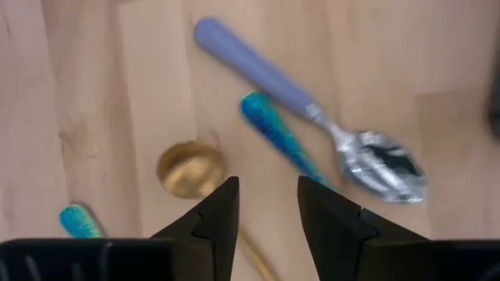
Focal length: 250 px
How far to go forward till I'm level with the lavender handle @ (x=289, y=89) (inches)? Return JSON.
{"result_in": 2.3}
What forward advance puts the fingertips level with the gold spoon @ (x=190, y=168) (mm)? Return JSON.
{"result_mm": 41}
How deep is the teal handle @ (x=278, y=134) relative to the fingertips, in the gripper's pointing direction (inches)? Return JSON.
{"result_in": 1.9}
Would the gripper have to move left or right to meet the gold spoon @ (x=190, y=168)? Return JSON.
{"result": "left"}
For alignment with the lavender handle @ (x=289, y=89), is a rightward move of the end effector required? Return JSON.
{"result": true}
